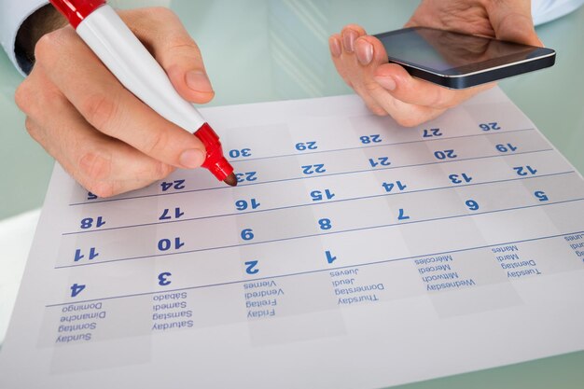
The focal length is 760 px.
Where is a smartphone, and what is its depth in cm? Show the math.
Pixel: (460, 57)
Edge pixels: (385, 49), (551, 64)
Apparent span = sqrt((551 - 385)^2 + (64 - 49)^2) = 167 px
Physical span: about 10.3 cm
Depth = focal length * physical span / apparent span = 760 * 10.3 / 167 = 46.9 cm
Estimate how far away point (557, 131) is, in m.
0.518
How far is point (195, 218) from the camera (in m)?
0.447
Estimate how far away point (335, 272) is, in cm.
41.3
